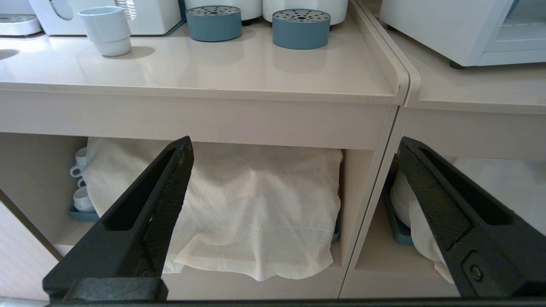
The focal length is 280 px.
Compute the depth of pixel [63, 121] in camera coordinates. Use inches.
About 19.0 inches.
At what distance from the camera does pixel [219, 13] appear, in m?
About 0.591 metres.
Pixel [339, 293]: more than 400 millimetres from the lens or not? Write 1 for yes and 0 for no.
1
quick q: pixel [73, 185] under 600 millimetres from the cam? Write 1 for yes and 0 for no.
0
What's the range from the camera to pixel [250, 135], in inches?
About 18.3 inches.
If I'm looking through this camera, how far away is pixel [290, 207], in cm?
About 71.2 centimetres.
